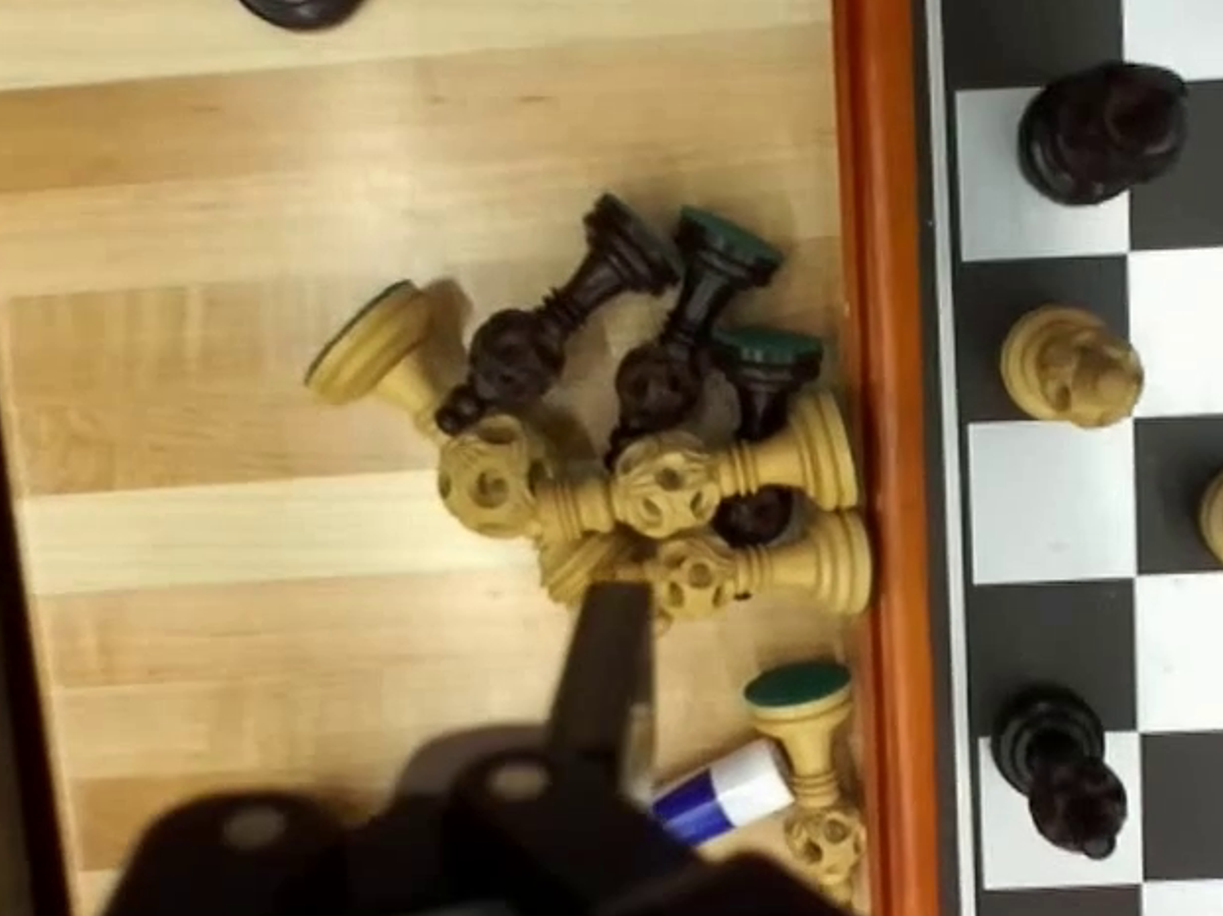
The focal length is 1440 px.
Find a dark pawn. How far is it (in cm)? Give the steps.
Pixel: (1107, 122)
Endpoints: (1084, 72), (1124, 191)
Apparent size = √((1124 − 1084)² + (191 − 72)²) = 126 px
Real size ≈ 2.5 cm
Depth = focal length × real size ÷ apparent size = 1440 × 2.5 ÷ 126 = 28.6 cm
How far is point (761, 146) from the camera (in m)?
0.362
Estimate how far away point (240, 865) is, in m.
0.101
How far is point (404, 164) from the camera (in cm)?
36.7
